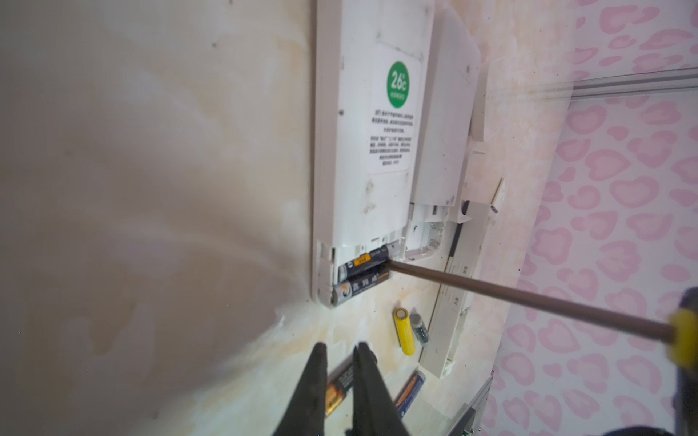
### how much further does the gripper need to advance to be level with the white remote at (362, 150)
30 millimeters

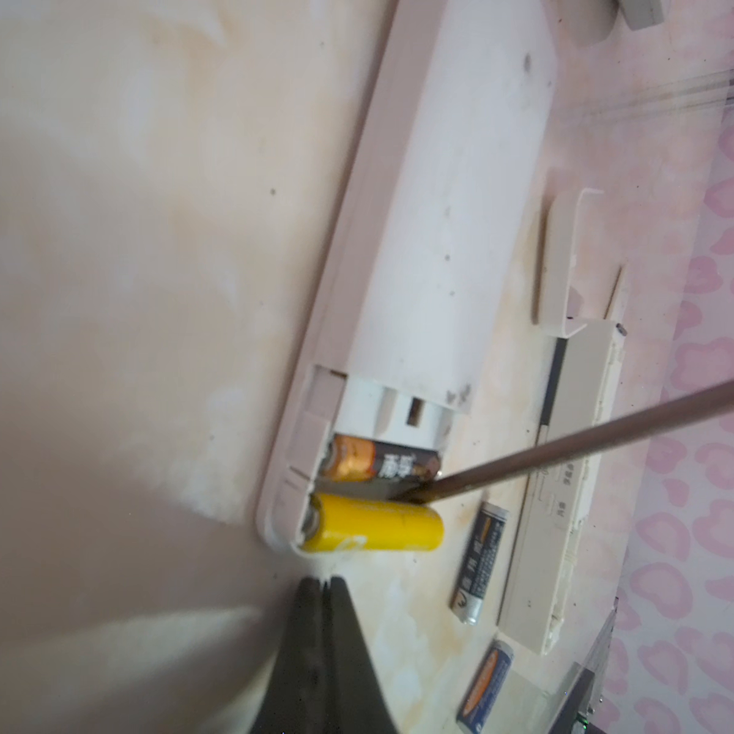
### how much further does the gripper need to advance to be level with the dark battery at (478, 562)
49 millimeters

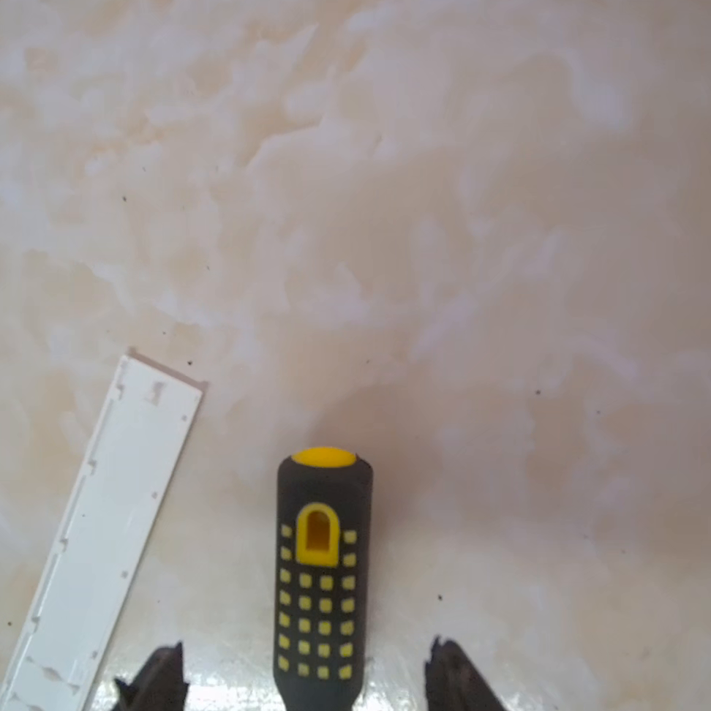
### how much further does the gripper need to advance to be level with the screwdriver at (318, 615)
26 millimeters

